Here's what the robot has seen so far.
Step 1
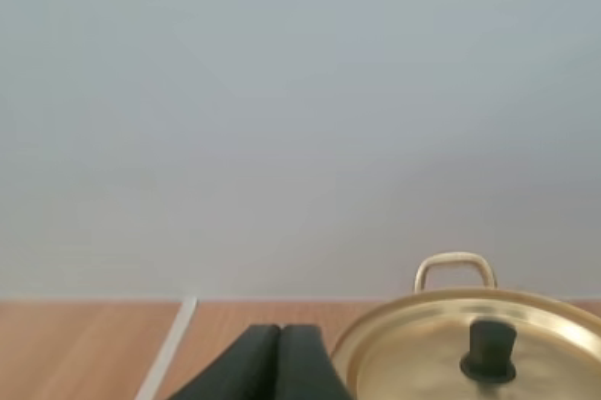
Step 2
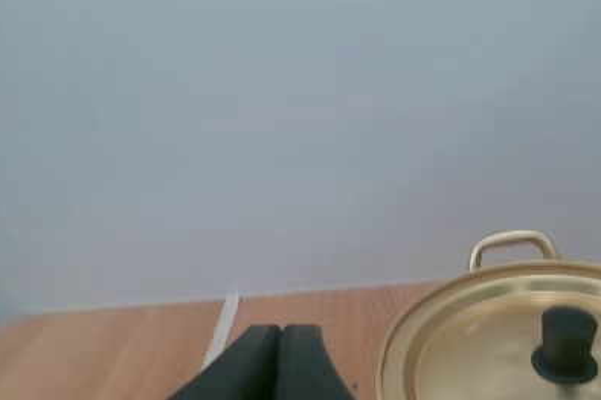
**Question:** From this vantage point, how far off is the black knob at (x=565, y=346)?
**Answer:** Estimated at 247 mm.

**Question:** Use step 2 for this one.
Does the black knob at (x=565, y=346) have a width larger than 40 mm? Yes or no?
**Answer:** No.

